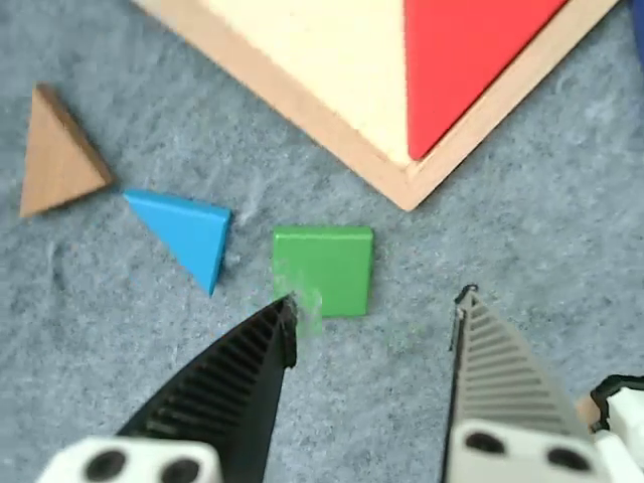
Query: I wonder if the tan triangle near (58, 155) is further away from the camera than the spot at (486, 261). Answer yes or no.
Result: No
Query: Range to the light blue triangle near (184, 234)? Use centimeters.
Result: About 15.4 centimeters
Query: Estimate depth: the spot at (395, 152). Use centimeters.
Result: About 15.0 centimeters
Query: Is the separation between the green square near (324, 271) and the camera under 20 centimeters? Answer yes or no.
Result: Yes
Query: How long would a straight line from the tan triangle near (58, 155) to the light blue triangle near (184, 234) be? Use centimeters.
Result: About 4.4 centimeters
